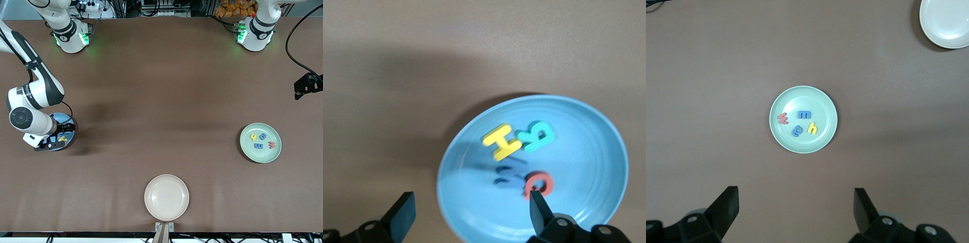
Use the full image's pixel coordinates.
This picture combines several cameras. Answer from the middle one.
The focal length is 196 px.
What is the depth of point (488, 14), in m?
0.17
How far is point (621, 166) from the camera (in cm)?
19.9
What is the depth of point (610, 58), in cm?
18.7
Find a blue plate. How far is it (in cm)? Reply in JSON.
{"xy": [585, 152], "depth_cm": 21.1}
